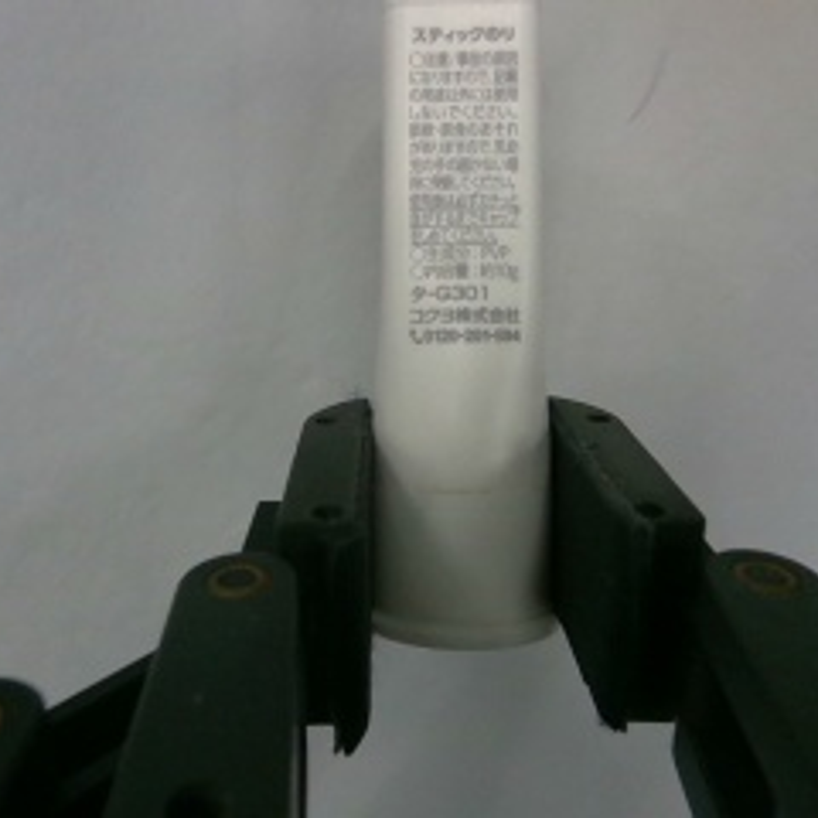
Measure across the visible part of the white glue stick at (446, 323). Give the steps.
Actual size ≈ 1.6 cm
Opposite edges: (383, 323), (536, 323)
Apparent size = 536 - 383 = 153 px
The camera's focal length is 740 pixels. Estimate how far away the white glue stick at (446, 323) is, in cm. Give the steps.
Distance from the camera = focal length * actual size / apparent size = 740 * 1.6 / 153 = 7.7 cm
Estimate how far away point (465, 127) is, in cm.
7.8
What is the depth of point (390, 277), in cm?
8.0
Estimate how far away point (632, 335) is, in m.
0.129
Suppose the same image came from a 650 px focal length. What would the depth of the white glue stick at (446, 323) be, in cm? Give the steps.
Distance from the camera = focal length * actual size / apparent size = 650 * 1.6 / 153 = 6.8 cm
